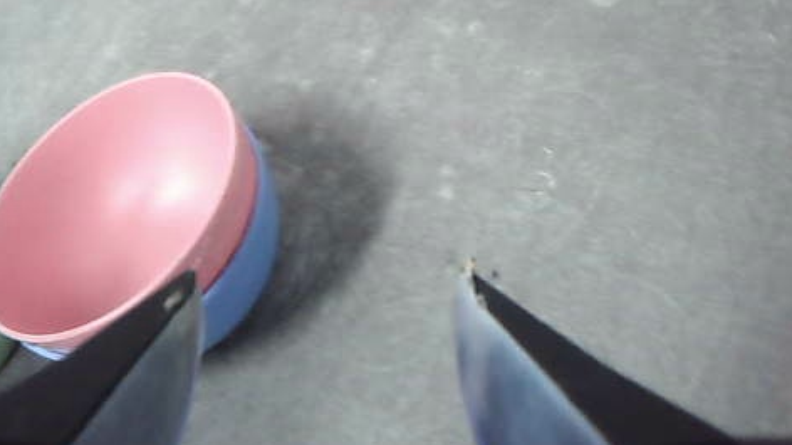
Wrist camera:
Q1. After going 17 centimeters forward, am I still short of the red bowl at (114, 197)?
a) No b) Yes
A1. b

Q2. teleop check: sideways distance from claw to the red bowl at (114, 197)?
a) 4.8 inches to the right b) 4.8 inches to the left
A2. b

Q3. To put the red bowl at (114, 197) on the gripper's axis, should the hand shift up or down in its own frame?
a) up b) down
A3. b

